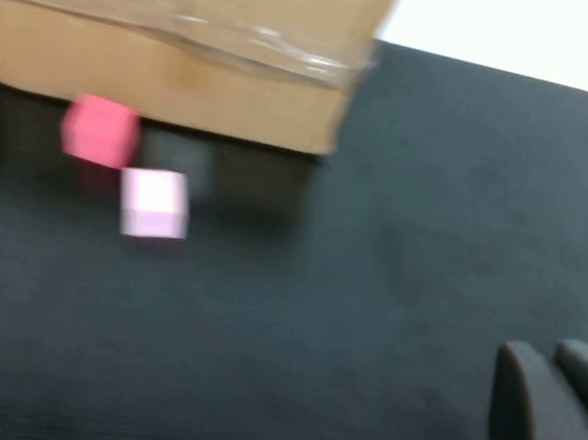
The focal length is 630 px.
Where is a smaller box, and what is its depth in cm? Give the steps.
Position in the image: (154, 210)
Edge pixels: (154, 170), (154, 237)
Apparent span = 237 - 170 = 67 px
Physical span ≈ 5.0 cm
Distance from the camera = focal length * physical span / apparent span = 630 * 5.0 / 67 = 47.0 cm
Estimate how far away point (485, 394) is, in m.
0.48
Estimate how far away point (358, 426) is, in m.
0.44
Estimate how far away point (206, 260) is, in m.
0.48
